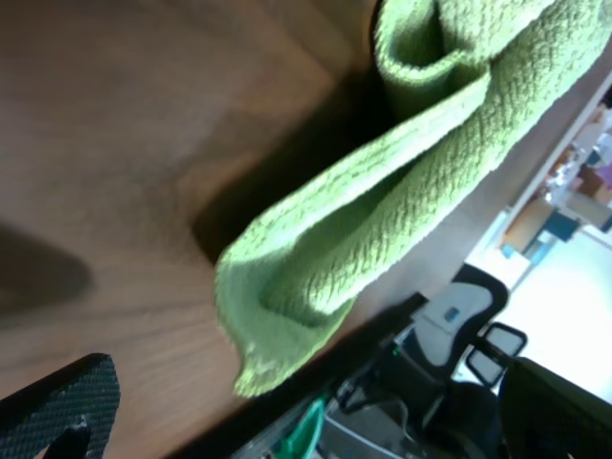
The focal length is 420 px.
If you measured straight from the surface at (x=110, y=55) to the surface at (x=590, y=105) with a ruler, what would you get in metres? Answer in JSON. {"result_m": 1.257}
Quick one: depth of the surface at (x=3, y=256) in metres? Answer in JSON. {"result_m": 0.081}
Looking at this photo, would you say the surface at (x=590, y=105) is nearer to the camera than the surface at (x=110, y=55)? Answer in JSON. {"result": false}
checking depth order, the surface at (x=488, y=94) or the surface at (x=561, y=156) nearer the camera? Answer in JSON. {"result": "surface at (x=488, y=94)"}
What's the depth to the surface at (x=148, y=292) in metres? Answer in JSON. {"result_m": 0.125}
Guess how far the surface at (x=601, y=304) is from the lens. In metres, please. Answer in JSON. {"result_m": 3.009}
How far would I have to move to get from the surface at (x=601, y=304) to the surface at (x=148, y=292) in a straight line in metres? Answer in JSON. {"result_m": 3.668}
